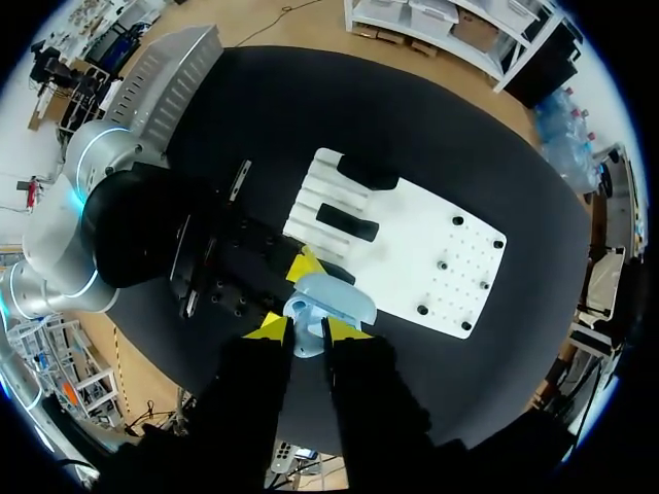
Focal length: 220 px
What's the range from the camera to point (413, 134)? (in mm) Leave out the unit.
246
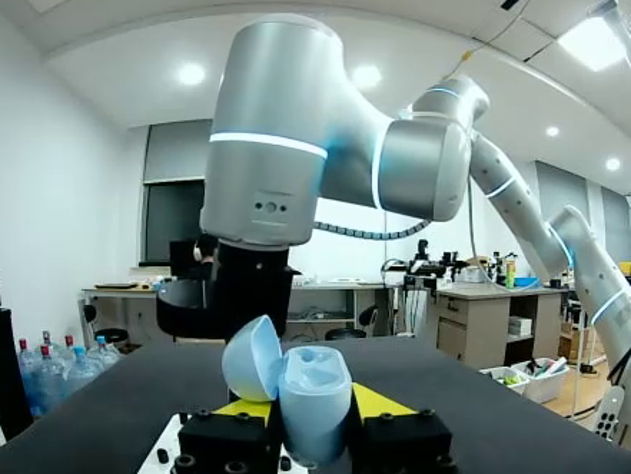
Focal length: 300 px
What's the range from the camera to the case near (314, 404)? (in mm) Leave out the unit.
88
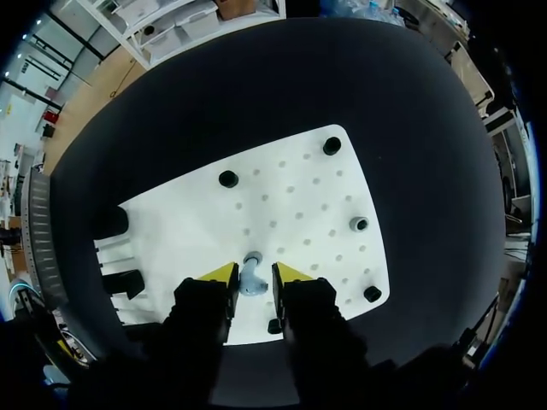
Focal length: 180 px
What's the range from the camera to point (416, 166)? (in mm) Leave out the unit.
124
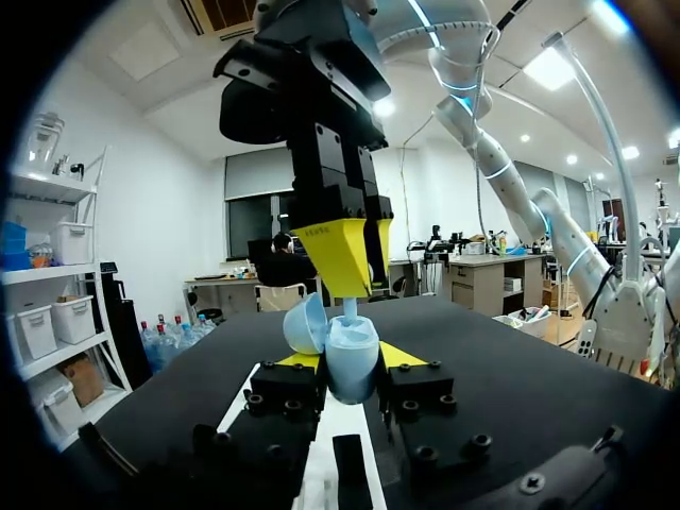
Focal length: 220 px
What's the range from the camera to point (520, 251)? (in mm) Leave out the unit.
1859
